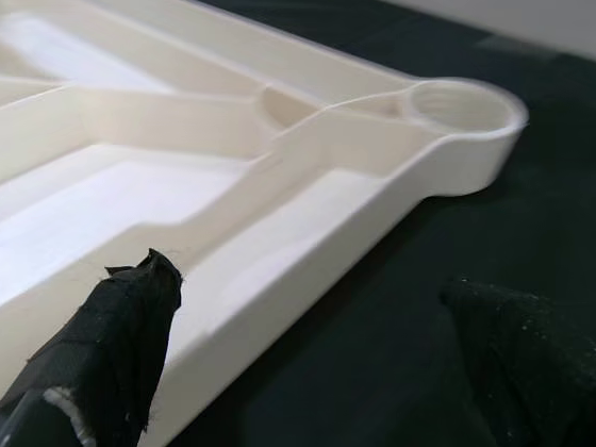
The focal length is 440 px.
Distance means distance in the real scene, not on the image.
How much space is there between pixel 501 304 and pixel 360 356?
0.073 metres

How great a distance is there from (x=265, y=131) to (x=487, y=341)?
0.150 meters

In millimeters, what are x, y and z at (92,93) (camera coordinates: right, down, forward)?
(-105, -66, 216)

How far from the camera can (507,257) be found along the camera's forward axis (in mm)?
179

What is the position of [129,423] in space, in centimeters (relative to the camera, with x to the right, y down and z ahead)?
(-2.8, 3.3, 7.0)

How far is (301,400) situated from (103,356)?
0.087 metres

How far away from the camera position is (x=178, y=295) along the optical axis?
0.101 metres

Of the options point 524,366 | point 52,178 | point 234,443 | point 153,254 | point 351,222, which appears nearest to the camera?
point 524,366

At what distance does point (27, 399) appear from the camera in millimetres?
53

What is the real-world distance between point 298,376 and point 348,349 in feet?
0.065

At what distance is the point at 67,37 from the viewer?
0.313m

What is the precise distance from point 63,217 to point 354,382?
0.144 m

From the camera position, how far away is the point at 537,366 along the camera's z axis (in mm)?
72

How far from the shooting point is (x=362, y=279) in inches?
6.67

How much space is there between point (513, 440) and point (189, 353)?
0.079 metres

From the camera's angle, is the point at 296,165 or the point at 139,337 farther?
the point at 296,165

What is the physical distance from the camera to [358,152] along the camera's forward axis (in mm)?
201

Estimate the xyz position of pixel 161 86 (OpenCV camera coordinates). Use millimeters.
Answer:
(-87, -87, 271)

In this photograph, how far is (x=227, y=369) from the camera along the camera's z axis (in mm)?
133

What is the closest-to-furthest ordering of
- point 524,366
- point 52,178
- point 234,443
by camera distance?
point 524,366 → point 234,443 → point 52,178

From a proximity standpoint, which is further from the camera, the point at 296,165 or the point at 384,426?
the point at 296,165

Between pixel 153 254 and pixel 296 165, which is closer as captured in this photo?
pixel 153 254

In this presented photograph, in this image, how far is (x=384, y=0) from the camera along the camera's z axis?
41.9cm
